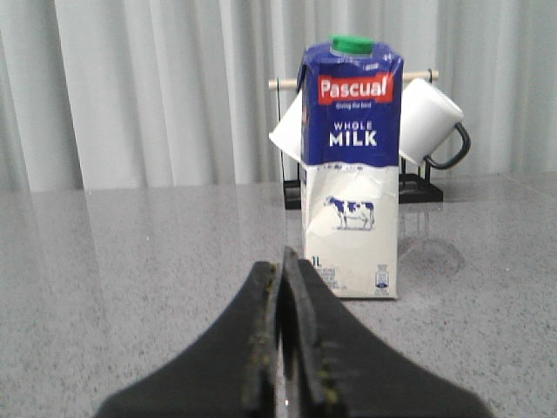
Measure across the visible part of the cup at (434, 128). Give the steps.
True size ≈ 10.3 cm
Edges: (433, 167), (437, 89)
Size in pixels = √((437 − 433)² + (167 − 89)²) = 78 px
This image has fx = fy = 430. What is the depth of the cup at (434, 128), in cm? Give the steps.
Depth = focal length × true size / size in pixels = 430 × 10.3 / 78 = 56.8 cm
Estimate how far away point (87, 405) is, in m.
0.25
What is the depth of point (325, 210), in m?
0.33
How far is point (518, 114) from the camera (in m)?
0.75
